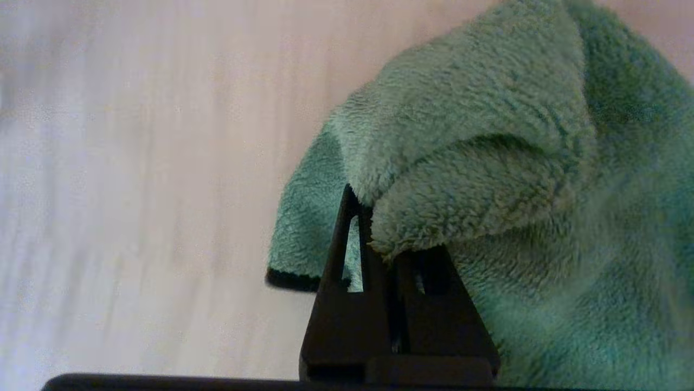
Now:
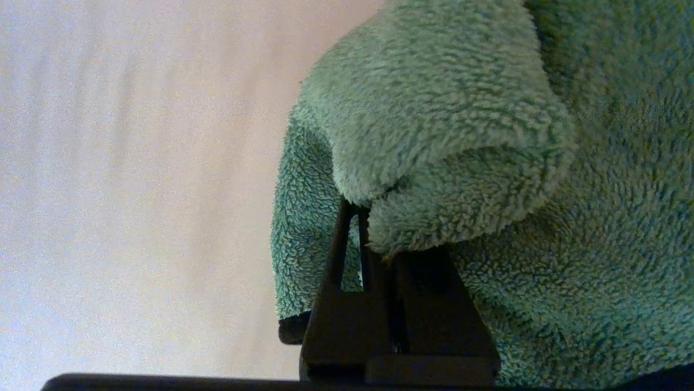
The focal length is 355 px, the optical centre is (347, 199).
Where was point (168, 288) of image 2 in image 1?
out of view
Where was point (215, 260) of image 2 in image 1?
out of view
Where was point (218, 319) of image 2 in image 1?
out of view
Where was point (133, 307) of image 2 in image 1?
out of view
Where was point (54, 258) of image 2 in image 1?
out of view
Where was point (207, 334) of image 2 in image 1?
out of view
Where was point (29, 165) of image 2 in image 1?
out of view
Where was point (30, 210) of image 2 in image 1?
out of view
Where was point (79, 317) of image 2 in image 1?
out of view
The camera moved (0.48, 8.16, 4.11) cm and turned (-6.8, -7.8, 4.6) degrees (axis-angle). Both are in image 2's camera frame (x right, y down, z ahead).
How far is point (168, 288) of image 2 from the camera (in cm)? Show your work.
In image 1: out of view, so can't triangulate
Depth by eye ~ 20.6 cm
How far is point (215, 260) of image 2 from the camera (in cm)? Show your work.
In image 1: out of view, so can't triangulate
Depth by eye ~ 19.8 cm
